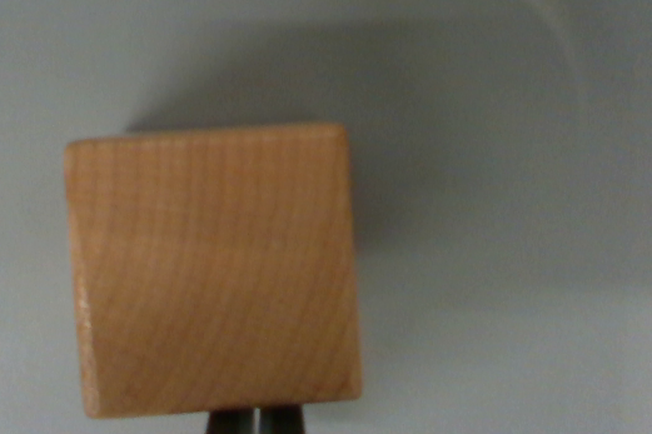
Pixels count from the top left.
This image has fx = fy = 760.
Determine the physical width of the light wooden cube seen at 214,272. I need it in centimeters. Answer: 4cm
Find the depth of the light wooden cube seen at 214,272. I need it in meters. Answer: 0.12m
